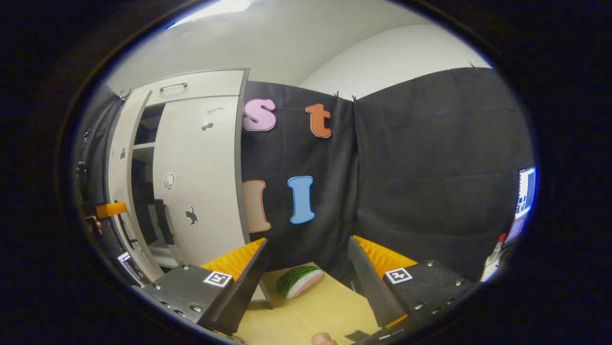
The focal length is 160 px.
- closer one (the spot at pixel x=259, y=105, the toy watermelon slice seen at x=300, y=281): the toy watermelon slice seen at x=300, y=281
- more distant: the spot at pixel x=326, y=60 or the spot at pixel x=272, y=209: the spot at pixel x=326, y=60
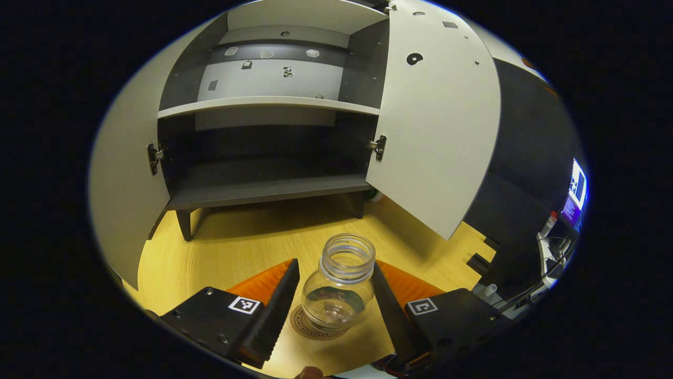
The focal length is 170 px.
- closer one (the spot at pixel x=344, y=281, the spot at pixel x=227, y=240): the spot at pixel x=344, y=281
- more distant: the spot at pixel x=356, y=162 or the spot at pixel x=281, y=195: the spot at pixel x=356, y=162
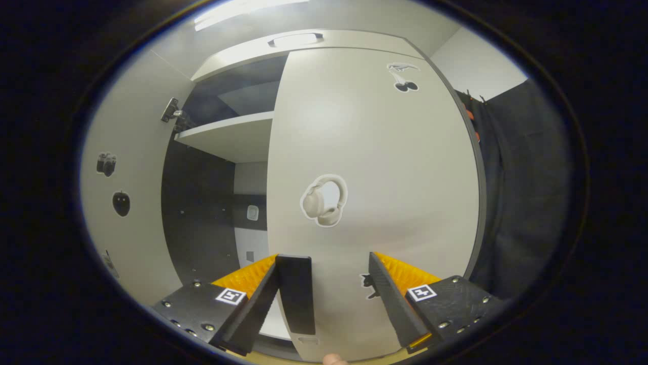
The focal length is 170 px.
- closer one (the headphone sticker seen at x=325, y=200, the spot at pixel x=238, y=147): the headphone sticker seen at x=325, y=200
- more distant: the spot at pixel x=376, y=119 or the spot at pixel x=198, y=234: the spot at pixel x=198, y=234
